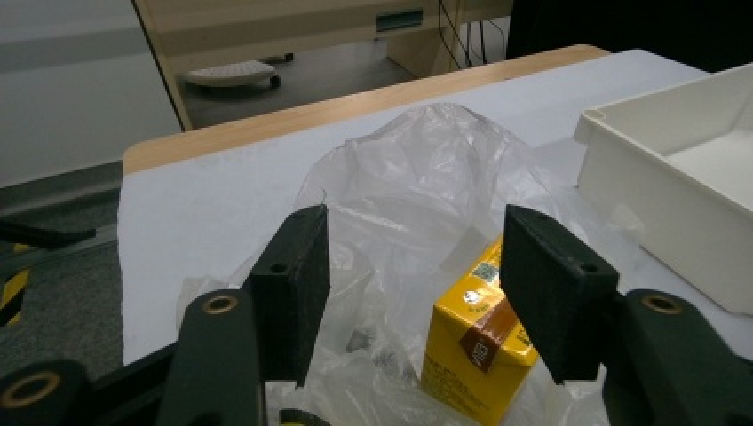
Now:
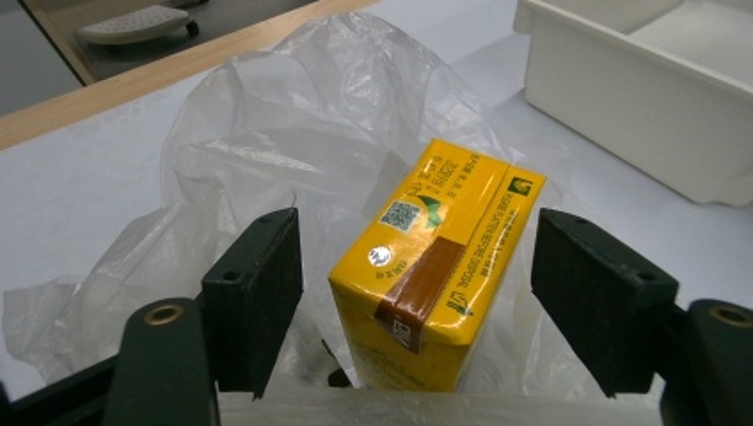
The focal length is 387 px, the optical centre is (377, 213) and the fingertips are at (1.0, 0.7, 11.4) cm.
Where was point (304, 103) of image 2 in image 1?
[403, 179]
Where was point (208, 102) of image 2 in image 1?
[329, 171]
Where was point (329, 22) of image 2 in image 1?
[425, 112]
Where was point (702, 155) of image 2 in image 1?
[730, 270]
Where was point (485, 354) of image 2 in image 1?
[525, 406]
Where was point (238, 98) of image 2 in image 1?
[353, 171]
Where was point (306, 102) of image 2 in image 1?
[405, 177]
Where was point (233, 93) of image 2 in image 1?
[348, 166]
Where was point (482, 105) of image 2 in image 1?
[549, 180]
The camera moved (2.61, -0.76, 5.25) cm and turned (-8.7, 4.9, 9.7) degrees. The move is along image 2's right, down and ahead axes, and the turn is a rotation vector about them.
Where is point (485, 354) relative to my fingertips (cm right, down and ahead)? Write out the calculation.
Match in image 1: (525, 406)
Lens distortion: small
With the camera's turn undone = (525, 406) rotated by (8.7, -4.9, -9.7) degrees = (504, 311)
Parallax in y = 311 - 354 = -43 px
Pixels from centre = 311 - 213 = 98 px
Depth = (focal length * move down - pixels from centre * move ahead) / parallax = (387 * (-0.76) - 98 * 5.25) / (-43) = (-294.12 - 514.5) / (-43) = -808.62 / (-43) = 18.8 cm
Right of the camera = (x - centre x) * depth / focal length = (485 - 377) * 18.8 / 387 = 5.2 cm
Down from the camera = (y - centre y) * depth / focal length = (354 - 213) * 18.8 / 387 = 6.8 cm
Offset = (right, down, depth) - fingertips = (5.2, 6.8, 18.8) - (1.0, 0.7, 11.4) = (4.2, 6.1, 7.4) cm
Is that point where the fingertips would close? no
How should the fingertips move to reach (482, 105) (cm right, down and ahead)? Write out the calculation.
Match in image 1: (549, 180)
Lens distortion: too large to triangulate
Depth ≈ 30.4 cm
Right of the camera = (x - centre x) * depth / focal length = (482 - 377) * 30.4 / 387 = 8.2 cm
Down from the camera = (y - centre y) * depth / focal length = (105 - 213) * 30.4 / 387 = -8.5 cm
Offset = (right, down, depth) - fingertips = (8.2, -8.5, 30.4) - (1.0, 0.7, 11.4) = (7.2, -9.2, 19.0) cm
Is that point where the fingertips would close? no
